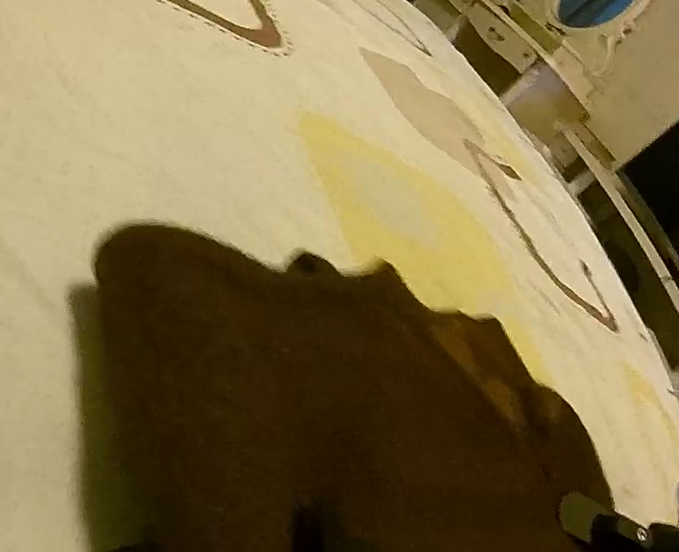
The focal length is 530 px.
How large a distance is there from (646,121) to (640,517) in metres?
2.16

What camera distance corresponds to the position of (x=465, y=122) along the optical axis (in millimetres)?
637

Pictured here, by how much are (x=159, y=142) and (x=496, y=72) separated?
2339 mm

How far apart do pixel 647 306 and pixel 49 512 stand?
187.2 cm

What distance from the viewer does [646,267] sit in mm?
1642

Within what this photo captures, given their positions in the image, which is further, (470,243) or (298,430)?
(470,243)

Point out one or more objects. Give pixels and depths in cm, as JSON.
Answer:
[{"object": "brown cloth", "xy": [329, 397], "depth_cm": 14.0}]

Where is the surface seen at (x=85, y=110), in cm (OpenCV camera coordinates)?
(-9.2, -6.6, 17.8)

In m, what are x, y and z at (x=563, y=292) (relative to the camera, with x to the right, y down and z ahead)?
(0.213, 0.008, 0.475)

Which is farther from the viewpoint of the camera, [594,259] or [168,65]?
[594,259]

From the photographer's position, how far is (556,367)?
34.6 cm

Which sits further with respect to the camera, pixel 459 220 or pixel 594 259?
pixel 594 259

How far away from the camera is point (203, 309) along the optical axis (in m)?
0.12

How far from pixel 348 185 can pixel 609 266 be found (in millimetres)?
735

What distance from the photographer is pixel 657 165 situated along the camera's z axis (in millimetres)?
1766

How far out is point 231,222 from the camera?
0.632 ft

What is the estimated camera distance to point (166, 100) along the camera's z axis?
220mm

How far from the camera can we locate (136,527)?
99 mm
